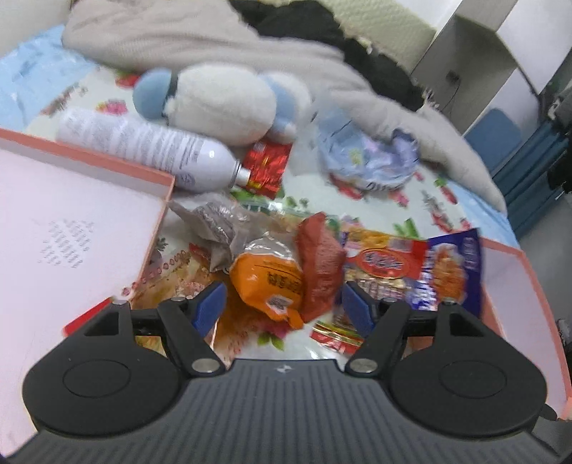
(1) Q: distance between the orange snack packet @ 268,282 and the flowered bedsheet @ 315,178? In cm, please.
Solution: 23.3 centimeters
(2) Which one is closer up, the pink box lid @ 82,214 or the flowered bedsheet @ 315,178?
Solution: The pink box lid
(3) How far away from the viewer does the blue noodle bag @ 450,271 sit? In cm, please.
Solution: 25.0 centimeters
(4) What's the camera depth reading for the orange snack packet @ 268,282? In cm, please.
Solution: 20.1 centimeters
(5) Compute the norm of the vector from the red-and-yellow packet @ 383,264 to the surface at 75,142. In cm, please.
Solution: 36.5 centimeters
(6) From this vantage point, how far off is the dark red packet @ 322,261? In cm, please.
Solution: 24.9 centimeters
